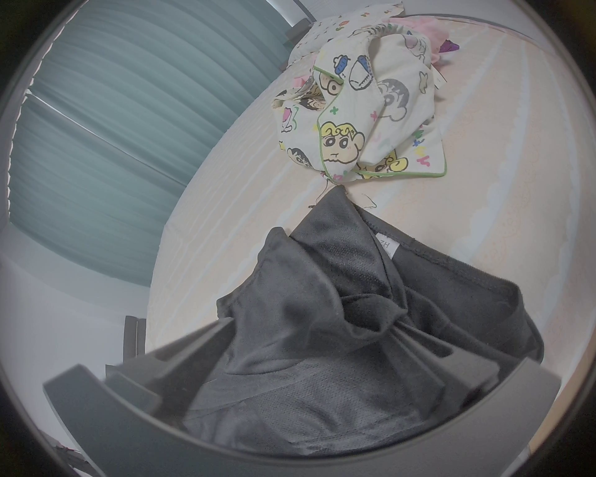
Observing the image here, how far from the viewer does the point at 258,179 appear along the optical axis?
278 millimetres

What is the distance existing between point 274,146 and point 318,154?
0.664 ft

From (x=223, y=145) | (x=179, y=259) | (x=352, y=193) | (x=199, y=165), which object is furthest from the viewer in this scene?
(x=199, y=165)

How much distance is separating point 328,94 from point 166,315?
61.3cm

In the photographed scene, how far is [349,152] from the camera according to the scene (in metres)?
0.110

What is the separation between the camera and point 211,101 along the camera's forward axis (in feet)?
3.045

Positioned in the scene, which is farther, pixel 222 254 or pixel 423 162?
pixel 222 254

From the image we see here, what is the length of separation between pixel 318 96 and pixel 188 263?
43.9 centimetres

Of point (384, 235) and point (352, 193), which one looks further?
point (352, 193)

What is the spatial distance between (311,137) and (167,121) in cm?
149.4

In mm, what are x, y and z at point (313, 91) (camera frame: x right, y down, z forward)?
(20, -196, 168)

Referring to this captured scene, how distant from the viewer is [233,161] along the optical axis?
42.3 centimetres

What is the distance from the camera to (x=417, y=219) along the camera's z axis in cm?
10.6

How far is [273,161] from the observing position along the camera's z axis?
0.880 feet

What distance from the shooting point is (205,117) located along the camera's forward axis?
991 mm

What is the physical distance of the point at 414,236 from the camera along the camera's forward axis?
0.343 feet

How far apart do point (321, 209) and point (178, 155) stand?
153.3 centimetres

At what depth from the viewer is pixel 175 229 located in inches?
25.60

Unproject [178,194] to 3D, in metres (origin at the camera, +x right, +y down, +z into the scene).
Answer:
(-1.119, -0.414, 1.263)

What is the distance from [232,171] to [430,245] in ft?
1.442

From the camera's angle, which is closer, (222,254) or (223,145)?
(222,254)

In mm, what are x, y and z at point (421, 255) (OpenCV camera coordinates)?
(85, 11, 95)

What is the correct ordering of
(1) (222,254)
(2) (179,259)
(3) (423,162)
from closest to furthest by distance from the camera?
(3) (423,162) < (1) (222,254) < (2) (179,259)
